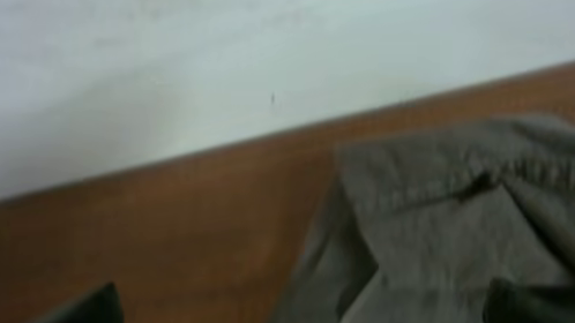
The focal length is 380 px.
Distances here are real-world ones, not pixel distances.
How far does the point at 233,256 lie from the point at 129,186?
11.1cm

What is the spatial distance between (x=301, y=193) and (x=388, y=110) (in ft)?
0.316

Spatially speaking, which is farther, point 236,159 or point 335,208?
point 236,159

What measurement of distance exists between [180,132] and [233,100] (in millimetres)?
49

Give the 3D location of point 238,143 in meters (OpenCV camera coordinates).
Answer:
(-0.038, -0.014, 0.298)

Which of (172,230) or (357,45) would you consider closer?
(357,45)

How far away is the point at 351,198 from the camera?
0.249 meters

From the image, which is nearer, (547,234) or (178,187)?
(547,234)

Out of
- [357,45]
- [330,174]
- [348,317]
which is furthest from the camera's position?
[330,174]

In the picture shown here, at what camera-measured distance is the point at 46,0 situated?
0.194 metres

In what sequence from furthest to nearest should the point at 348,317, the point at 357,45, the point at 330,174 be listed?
the point at 330,174 → the point at 357,45 → the point at 348,317

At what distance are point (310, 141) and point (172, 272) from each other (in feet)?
0.439

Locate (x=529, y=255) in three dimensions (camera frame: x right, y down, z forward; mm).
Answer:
(140, 54, 208)

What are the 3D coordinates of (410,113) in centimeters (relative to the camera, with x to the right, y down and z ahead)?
(9.4, -3.7, 28.3)

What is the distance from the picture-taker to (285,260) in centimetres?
23.7

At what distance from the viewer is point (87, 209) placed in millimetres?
293

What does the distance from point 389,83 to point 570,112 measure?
13.0cm

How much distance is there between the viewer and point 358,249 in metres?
0.230

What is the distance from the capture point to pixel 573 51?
26.9 cm

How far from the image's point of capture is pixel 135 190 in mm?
294

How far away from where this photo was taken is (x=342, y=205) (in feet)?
0.819

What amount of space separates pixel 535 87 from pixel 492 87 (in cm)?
3.0

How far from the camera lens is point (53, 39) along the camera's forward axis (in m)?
0.211
